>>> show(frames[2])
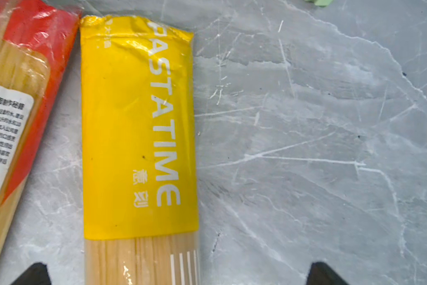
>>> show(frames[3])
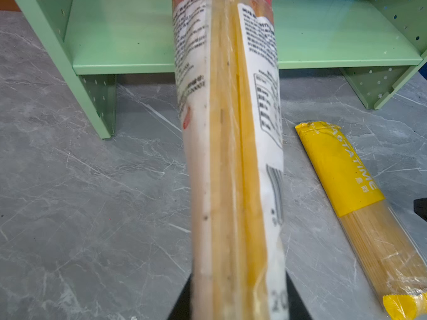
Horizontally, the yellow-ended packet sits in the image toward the right.
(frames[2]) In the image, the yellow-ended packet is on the left.
